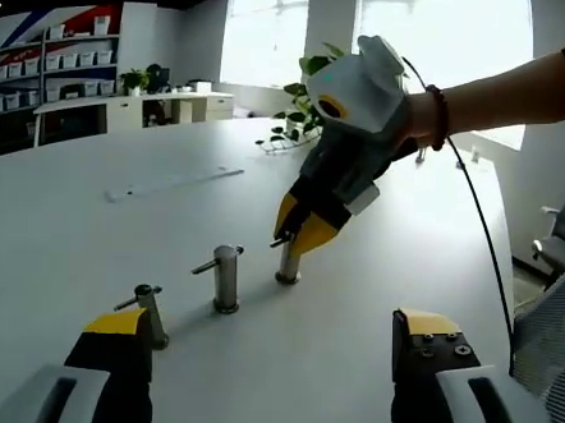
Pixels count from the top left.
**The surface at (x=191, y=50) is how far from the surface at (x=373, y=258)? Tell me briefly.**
Somewhere around 551.3 cm.

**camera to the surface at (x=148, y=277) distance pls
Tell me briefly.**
The depth is 25.4 cm.

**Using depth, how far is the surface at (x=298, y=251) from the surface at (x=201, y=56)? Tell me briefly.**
Approximately 508.9 cm.

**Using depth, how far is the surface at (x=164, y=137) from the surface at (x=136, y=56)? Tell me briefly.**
That's roughly 484.0 cm.

